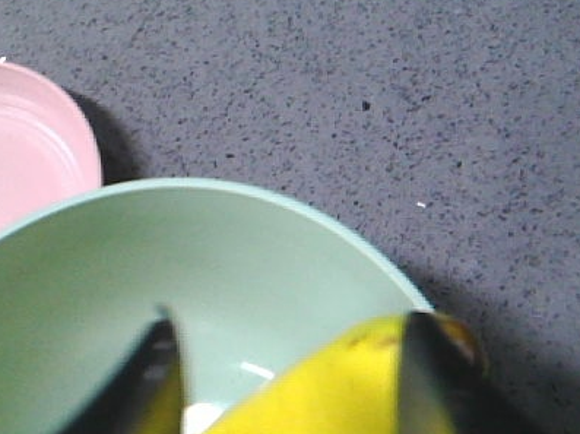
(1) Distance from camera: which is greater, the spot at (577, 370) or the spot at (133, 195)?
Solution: spot at (577, 370)
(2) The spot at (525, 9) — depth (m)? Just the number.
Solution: 0.355
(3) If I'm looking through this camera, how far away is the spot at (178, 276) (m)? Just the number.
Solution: 0.259
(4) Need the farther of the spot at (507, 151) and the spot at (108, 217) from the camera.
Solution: spot at (507, 151)
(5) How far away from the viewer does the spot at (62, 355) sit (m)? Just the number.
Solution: 0.268
